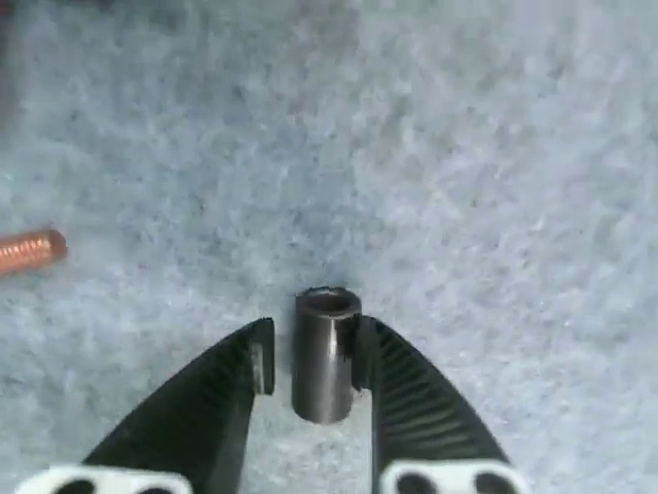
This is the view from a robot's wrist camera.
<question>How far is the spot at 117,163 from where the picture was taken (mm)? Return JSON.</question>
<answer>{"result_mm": 122}</answer>
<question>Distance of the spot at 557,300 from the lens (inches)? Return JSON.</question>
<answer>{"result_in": 5.4}</answer>
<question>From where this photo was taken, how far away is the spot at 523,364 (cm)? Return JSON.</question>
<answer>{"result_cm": 14.6}</answer>
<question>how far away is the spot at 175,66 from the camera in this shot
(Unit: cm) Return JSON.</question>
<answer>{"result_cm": 11.4}</answer>
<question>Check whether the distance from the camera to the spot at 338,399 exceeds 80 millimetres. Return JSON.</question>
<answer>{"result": true}</answer>
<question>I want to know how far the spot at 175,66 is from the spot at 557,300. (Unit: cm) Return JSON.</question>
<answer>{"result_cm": 12.3}</answer>
